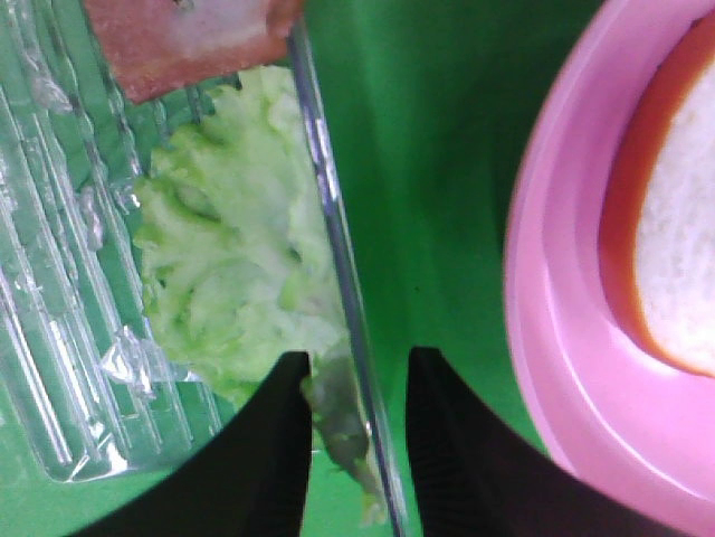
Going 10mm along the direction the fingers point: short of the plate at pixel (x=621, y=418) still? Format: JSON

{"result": true}

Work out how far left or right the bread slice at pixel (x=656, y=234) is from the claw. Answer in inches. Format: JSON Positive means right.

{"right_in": 2.9}

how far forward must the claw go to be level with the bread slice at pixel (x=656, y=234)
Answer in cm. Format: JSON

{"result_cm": 2.4}

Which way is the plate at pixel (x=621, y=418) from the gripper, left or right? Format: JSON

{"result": "right"}

